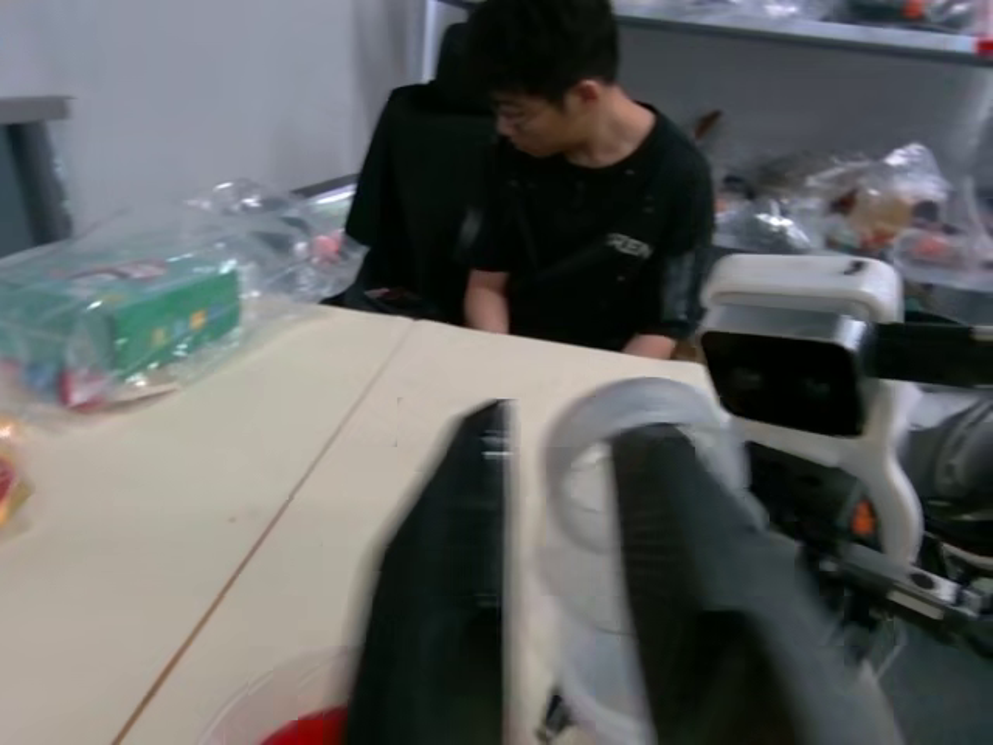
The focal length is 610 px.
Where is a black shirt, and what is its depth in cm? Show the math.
Location: (582, 216)
Edge pixels: (472, 256), (713, 219)
Span in the image = √((713 − 472)² + (256 − 219)²) = 244 px
Physical span ≈ 36.9 cm
Distance from the camera = focal length × physical span ÷ span in the image = 610 × 36.9 ÷ 244 = 92.2 cm
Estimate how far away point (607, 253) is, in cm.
91.3
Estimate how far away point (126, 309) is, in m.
0.466
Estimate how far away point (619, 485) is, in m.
0.082
